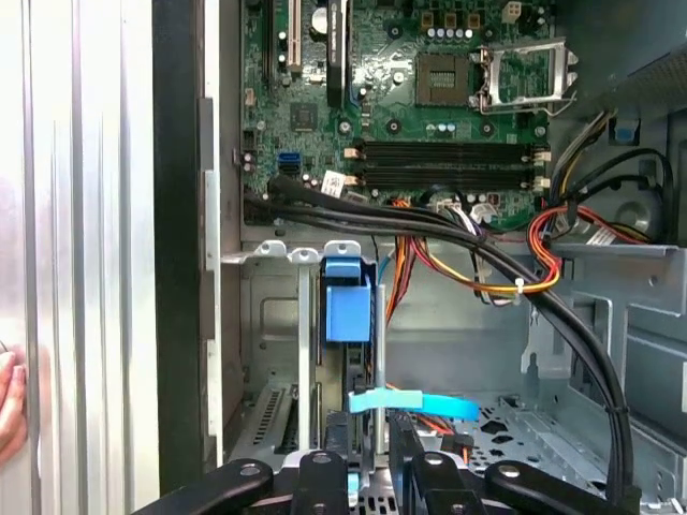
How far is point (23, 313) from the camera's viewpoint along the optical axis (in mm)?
357

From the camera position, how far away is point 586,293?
0.952ft

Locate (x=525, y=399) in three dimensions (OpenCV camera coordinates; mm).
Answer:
(157, 120, 365)

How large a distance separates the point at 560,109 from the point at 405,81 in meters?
0.12

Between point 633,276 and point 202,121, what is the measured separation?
9.77 inches

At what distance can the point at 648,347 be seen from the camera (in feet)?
0.95

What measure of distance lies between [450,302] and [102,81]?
0.34m

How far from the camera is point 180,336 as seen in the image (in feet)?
0.61

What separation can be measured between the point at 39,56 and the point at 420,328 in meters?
0.39

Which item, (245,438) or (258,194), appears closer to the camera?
(245,438)

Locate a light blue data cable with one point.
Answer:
(413, 403)

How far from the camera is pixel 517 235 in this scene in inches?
13.81

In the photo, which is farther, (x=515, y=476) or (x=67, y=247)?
(x=67, y=247)

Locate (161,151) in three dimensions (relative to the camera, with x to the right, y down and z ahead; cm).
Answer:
(-7.8, -4.7, 18.2)

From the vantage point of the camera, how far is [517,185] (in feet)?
1.11

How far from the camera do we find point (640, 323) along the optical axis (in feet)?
0.99

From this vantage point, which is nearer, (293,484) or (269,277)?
(293,484)

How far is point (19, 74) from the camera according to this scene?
34.4cm
